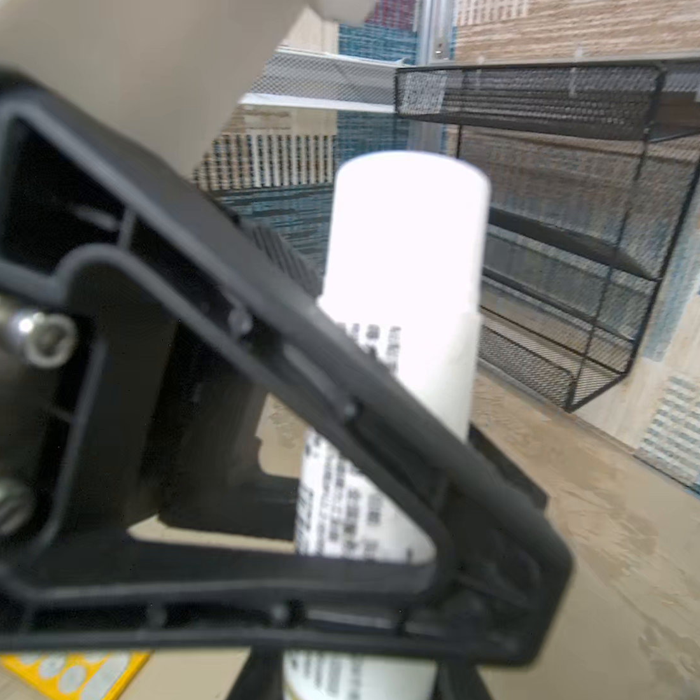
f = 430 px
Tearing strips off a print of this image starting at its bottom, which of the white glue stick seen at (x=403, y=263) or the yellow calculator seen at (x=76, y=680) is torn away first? The yellow calculator
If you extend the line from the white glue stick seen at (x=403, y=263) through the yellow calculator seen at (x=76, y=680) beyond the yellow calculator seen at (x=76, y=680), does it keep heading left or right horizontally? Left
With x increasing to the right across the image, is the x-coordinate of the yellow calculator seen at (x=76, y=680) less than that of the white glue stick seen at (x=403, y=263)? Yes
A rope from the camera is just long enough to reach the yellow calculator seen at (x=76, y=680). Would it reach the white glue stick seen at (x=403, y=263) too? Yes
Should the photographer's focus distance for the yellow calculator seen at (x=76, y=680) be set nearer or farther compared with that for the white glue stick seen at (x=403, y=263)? Farther
